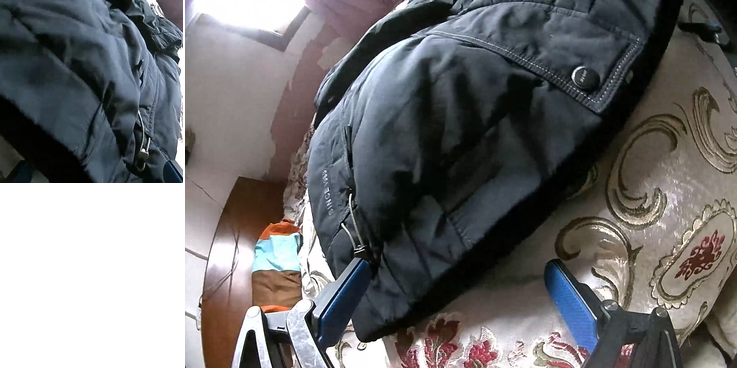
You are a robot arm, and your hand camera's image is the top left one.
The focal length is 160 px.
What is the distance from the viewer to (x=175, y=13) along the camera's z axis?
1.031 m

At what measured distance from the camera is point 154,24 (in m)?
0.359

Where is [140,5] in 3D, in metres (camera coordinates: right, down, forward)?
(0.115, -0.214, 0.344)

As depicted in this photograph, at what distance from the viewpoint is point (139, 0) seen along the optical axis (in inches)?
13.44

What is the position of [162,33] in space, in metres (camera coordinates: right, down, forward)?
(0.166, -0.144, 0.347)

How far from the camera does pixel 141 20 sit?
11.96 inches

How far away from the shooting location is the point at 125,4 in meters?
0.297

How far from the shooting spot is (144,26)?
30.7 cm

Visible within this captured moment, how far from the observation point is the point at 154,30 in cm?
33.1

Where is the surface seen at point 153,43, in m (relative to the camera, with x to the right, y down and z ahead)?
(0.129, -0.105, 0.313)

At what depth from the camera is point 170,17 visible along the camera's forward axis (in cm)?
106.7

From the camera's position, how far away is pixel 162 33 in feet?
1.142
